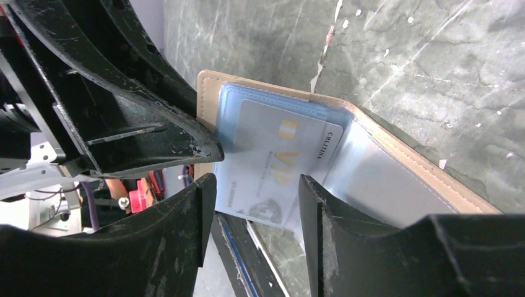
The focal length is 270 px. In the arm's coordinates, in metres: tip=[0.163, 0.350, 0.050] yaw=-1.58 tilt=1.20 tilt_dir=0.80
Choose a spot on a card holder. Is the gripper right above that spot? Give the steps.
Card holder: at (383, 177)
Going straight down, the gripper lands at: (283, 176)
Error right in the picture ≈ 0.048 m
Error up in the picture ≈ 0.007 m
Picture right, in the arm's axes = (cos(yaw), sin(yaw)) = (cos(-1.58), sin(-1.58)) = (-0.009, -1.000)
Picture up, in the arm's axes = (-sin(yaw), cos(yaw)) = (1.000, -0.009)
Move = error right · picture right + error up · picture up = 0.048 · (-0.009, -1.000) + 0.007 · (1.000, -0.009) = (0.007, -0.048) m
Target = tip + move = (0.163, 0.350) + (0.007, -0.048) = (0.170, 0.302) m
Length of the move = √(0.007² + (-0.048)²) = 0.049 m
Lined up (within 0.02 m)? 0.049 ≥ 0.02, so no
